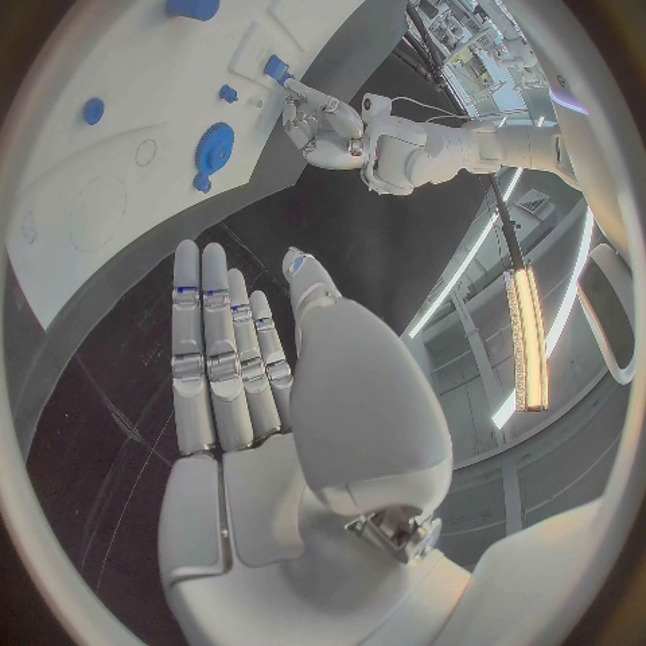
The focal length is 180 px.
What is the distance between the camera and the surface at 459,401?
Approximately 212.3 cm.
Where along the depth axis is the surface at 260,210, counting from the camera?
Estimated at 86.4 cm.
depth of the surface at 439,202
Maybe 97.5 cm.
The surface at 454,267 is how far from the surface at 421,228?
roughly 218.0 cm
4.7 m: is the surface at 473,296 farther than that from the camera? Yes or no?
No.
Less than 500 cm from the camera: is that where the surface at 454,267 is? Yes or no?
Yes.
